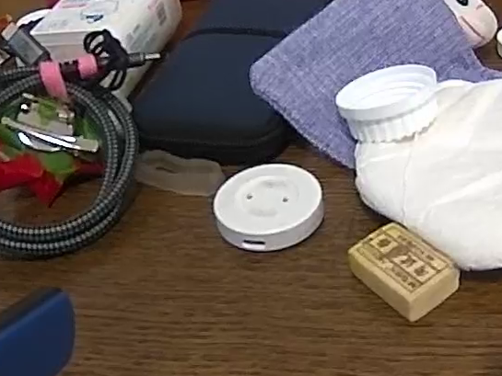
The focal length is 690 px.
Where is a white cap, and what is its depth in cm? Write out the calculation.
Position in the image: (268, 209)
Opposite edges: (216, 220), (322, 194)
Apparent size = sqrt((322 - 216)^2 + (220 - 194)^2) = 109 px
True size ≈ 4.0 cm
Depth = focal length * true size / apparent size = 690 * 4.0 / 109 = 25.3 cm
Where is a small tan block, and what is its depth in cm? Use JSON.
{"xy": [406, 271], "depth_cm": 21.2}
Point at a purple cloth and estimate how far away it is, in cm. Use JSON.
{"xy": [391, 18], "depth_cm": 30.5}
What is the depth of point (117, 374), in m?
0.20
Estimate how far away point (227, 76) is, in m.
0.30
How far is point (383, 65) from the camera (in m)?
0.31
